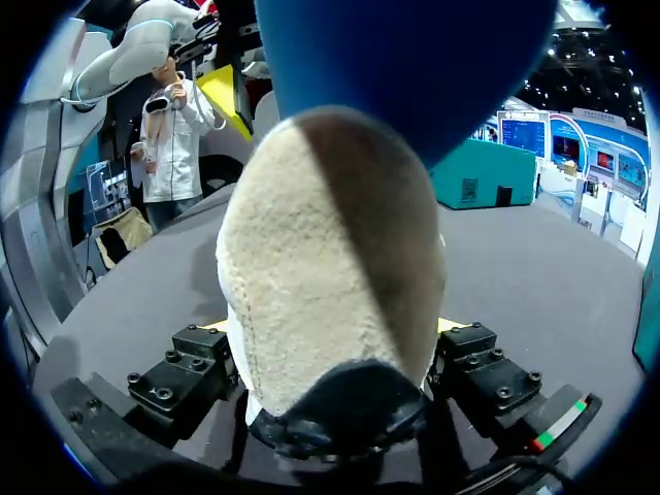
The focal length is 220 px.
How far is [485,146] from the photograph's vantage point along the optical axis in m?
0.321

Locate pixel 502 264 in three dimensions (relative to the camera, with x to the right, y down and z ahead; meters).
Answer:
(0.190, 0.031, 0.193)

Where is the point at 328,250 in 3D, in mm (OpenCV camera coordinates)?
(-1, 3, 48)

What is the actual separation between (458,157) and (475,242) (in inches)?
6.97

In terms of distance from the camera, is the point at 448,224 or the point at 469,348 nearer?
the point at 469,348

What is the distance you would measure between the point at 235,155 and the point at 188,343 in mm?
2660

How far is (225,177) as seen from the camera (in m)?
2.331

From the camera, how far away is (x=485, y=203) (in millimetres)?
371

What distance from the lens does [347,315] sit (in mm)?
48

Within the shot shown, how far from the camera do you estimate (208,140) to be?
214.8 cm

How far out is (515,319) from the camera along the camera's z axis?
121mm

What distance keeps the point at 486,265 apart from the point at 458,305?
84 mm

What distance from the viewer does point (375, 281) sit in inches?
1.93

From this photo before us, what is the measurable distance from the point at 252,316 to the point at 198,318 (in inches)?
5.80

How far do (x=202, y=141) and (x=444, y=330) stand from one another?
2.916 m

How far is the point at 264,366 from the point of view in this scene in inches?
1.96

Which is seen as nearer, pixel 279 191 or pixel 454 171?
pixel 279 191

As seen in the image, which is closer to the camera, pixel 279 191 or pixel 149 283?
pixel 279 191

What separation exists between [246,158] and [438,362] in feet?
8.681

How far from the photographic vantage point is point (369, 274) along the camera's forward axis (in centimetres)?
4.9

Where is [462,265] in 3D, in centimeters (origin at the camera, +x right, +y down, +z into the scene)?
(13.6, 3.0, 20.3)

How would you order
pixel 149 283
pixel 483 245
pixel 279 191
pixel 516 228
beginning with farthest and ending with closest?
pixel 516 228 → pixel 483 245 → pixel 149 283 → pixel 279 191

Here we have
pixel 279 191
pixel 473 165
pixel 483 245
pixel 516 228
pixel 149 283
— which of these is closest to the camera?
pixel 279 191
